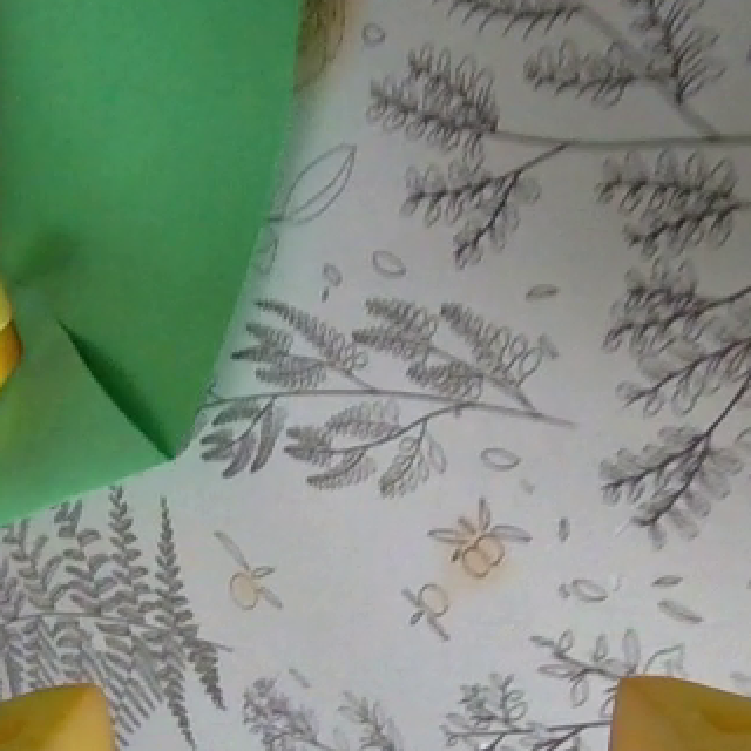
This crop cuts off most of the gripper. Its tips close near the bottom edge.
The lateral and vertical move bringing the gripper in line with the green paper at [139, 1] is 0.040 m to the left and 0.063 m up.
Measured along the approach axis, the fingertips are short of the green paper at [139, 1] by 0.113 m.
